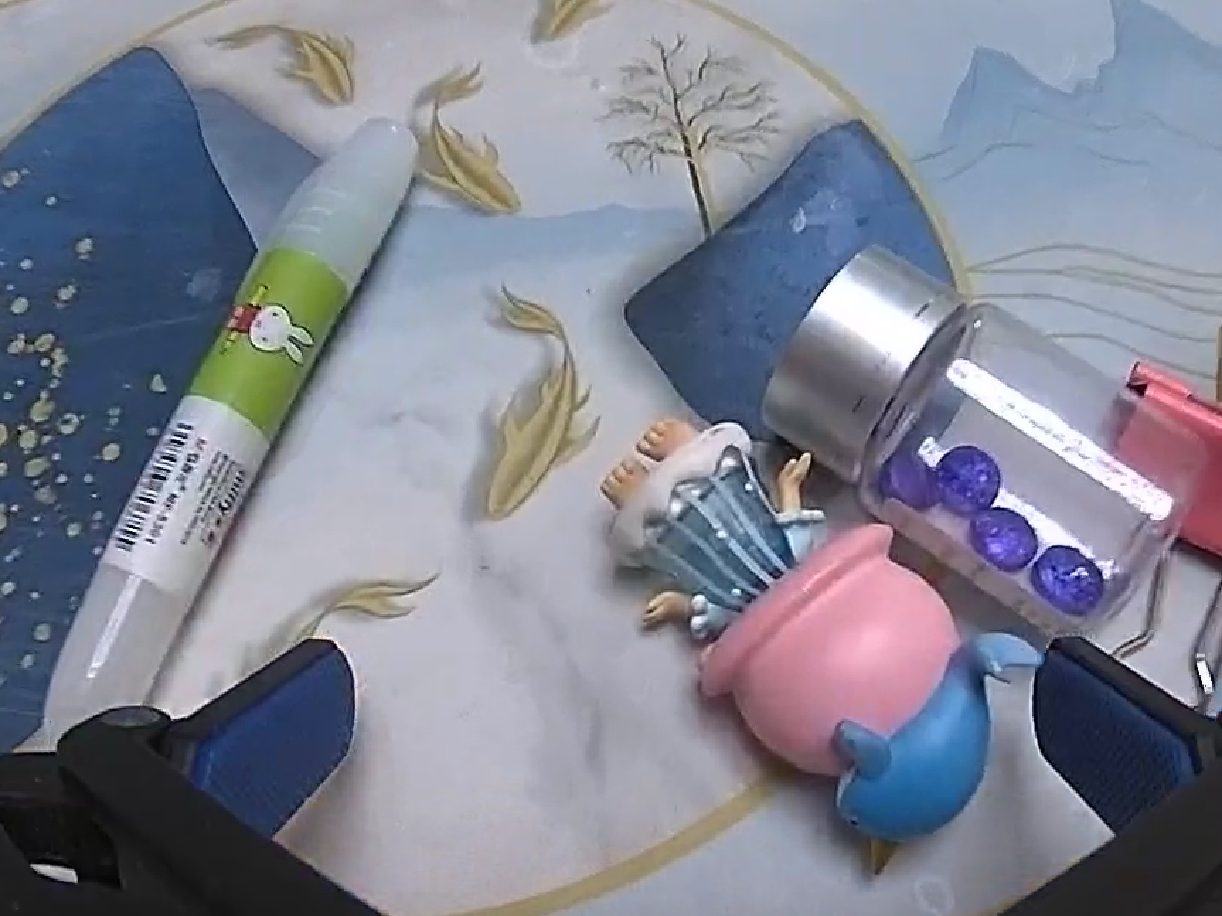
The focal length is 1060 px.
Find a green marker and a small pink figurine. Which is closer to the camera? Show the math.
Green marker: at (214, 445), depth ≈ 17.1 cm
Small pink figurine: at (836, 650), depth ≈ 14.7 cm
Comparison: 14.7 < 17.1
Answer: small pink figurine
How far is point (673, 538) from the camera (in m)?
0.16
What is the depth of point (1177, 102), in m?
0.27
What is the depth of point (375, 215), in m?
0.21
